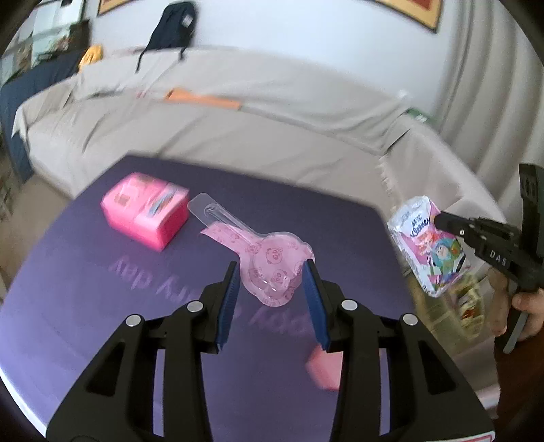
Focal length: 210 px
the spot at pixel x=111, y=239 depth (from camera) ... 22.6 cm
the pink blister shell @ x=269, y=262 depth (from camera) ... 12.9 cm
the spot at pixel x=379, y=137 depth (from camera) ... 79.9 cm
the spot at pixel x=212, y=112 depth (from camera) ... 72.8 cm
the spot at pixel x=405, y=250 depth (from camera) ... 19.3 cm
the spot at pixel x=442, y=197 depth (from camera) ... 36.1 cm
